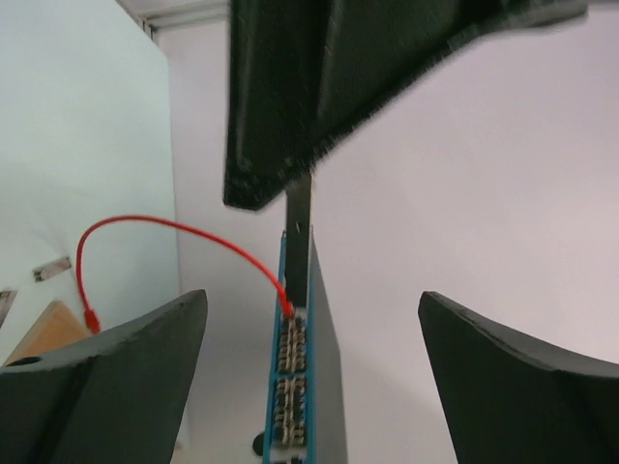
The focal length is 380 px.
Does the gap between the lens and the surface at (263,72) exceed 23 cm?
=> No.
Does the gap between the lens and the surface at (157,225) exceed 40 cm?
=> Yes.
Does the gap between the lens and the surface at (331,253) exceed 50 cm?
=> Yes.
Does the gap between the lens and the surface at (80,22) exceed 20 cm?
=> Yes.
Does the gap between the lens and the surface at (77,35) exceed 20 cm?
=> Yes.
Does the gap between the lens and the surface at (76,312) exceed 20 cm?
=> Yes.
